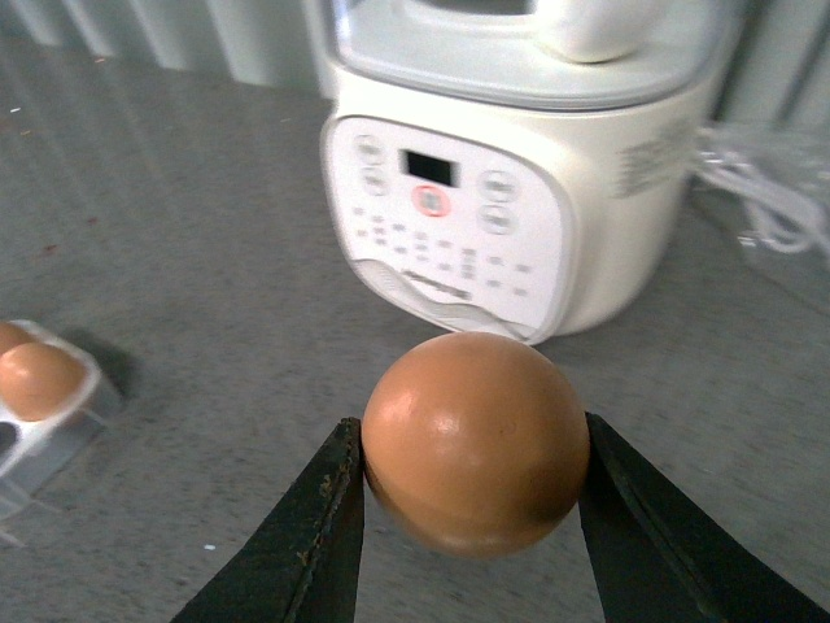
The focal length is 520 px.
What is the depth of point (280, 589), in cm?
6.1
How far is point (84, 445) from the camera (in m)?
0.318
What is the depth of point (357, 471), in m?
0.088
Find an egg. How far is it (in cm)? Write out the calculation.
Position in the image: (474, 431)
Edge pixels: (394, 362), (557, 525)
Size in the image = sqrt((557 - 394)^2 + (525 - 362)^2) = 231 px
Real size: about 3.9 cm
Depth = focal length * real size / size in the image = 520 * 3.9 / 231 = 8.8 cm
